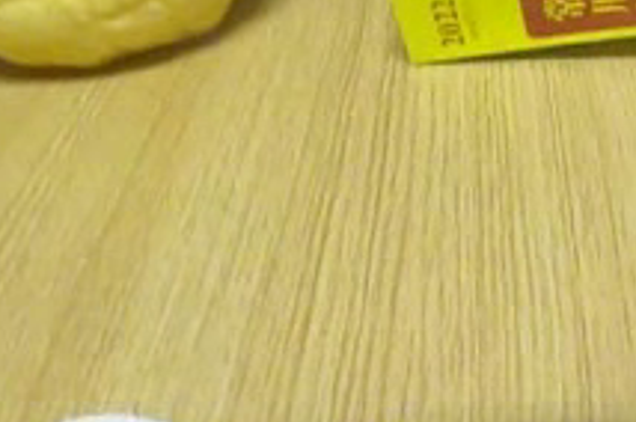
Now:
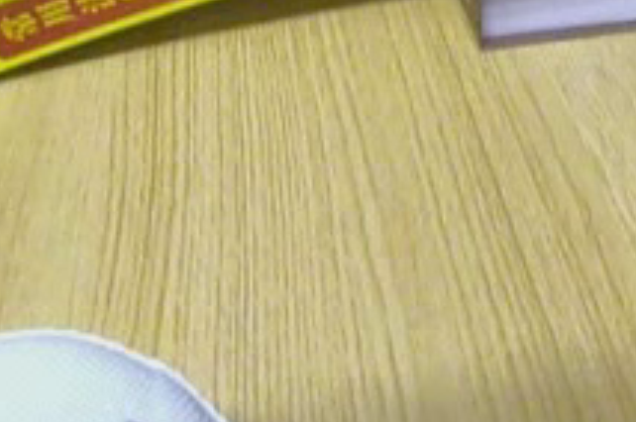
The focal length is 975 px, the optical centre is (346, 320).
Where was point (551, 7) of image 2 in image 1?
out of view
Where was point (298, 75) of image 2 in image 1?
out of view
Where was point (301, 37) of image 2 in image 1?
out of view
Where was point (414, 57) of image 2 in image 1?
out of view
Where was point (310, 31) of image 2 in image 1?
out of view
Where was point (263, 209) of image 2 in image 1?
out of view
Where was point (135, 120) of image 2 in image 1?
out of view
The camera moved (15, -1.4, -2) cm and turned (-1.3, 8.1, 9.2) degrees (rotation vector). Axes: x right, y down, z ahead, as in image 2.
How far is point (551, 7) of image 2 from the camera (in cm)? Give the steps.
Same point in image 1: out of view, so can't triangulate
Depth ≈ 34.8 cm
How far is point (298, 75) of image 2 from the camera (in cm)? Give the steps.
Same point in image 1: out of view, so can't triangulate
Depth ≈ 36.1 cm
